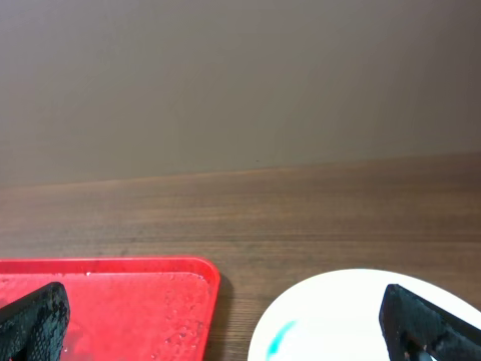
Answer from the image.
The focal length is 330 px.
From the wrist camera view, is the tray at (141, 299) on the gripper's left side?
Yep
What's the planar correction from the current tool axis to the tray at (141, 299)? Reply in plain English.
To line the gripper up with the tray at (141, 299) in its own frame, it should move 94 millimeters left and 203 millimeters down.
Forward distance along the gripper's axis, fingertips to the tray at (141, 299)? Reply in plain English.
The approach-axis offset between the TCP and the tray at (141, 299) is 203 millimeters.
